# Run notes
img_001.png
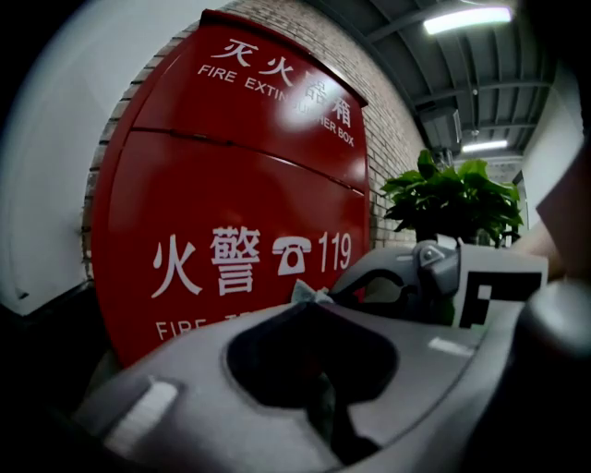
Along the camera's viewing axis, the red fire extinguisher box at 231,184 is 4 inches out.
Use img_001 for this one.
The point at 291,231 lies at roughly 6 inches from the camera.
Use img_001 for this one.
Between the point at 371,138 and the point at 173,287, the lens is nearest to the point at 173,287.
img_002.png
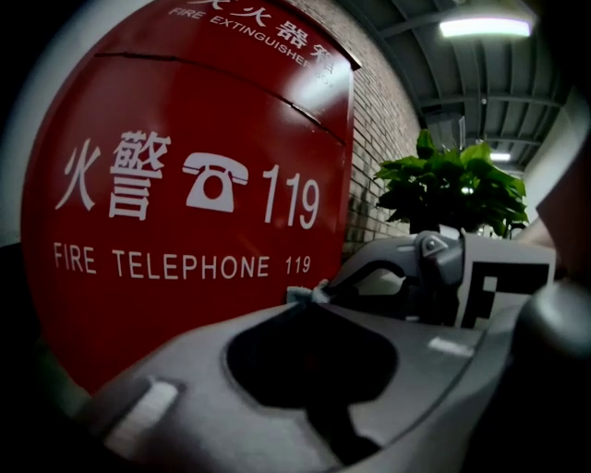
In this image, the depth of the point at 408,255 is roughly 4 inches.
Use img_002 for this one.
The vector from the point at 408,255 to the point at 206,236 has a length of 6 inches.
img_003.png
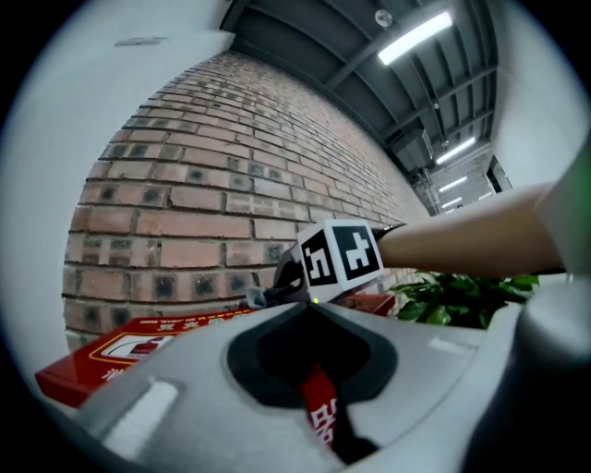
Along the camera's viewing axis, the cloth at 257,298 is 9 inches out.
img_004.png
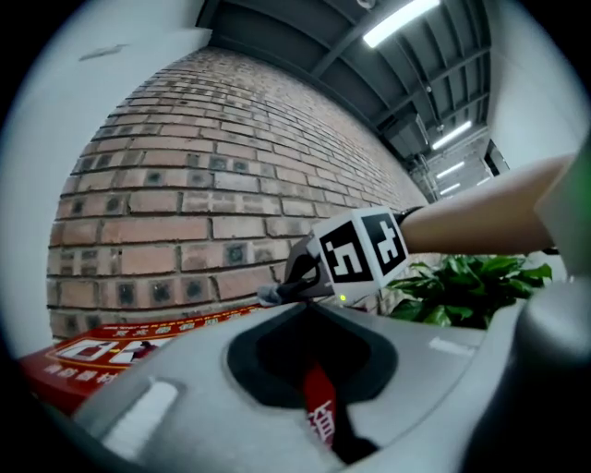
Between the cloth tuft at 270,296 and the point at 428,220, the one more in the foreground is the point at 428,220.
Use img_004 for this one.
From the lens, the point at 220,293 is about 9 inches away.
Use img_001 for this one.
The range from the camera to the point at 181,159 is 3 inches.
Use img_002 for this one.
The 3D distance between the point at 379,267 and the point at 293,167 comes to 5 inches.
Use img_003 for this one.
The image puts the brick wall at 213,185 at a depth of 11 inches.
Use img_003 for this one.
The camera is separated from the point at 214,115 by 13 inches.
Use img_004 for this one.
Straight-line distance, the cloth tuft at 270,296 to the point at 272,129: 23 inches.
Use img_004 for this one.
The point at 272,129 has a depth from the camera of 19 inches.
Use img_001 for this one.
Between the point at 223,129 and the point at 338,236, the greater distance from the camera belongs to the point at 338,236.
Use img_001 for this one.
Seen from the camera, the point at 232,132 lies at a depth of 4 inches.
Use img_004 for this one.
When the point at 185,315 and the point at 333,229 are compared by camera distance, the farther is the point at 185,315.
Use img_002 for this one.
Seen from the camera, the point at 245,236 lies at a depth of 4 inches.
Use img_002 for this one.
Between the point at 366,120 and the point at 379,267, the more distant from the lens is the point at 366,120.
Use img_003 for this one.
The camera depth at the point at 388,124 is 72 inches.
